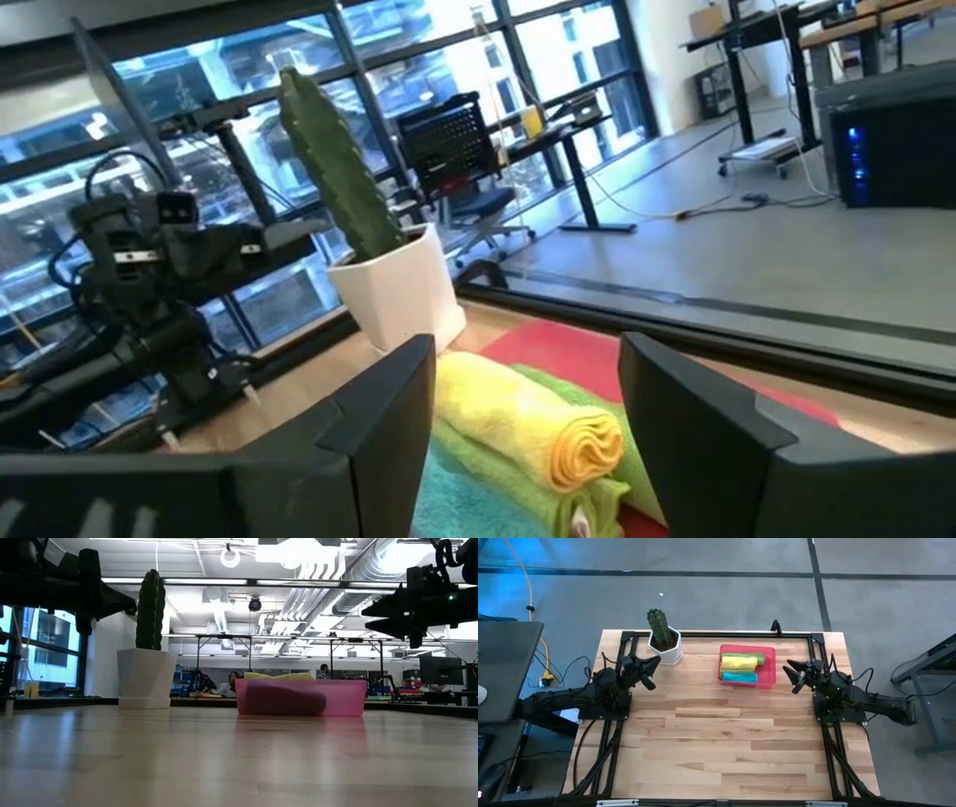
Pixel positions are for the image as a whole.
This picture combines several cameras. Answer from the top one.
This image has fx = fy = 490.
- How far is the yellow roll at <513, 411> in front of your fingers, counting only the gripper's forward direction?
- Close to 140 mm.
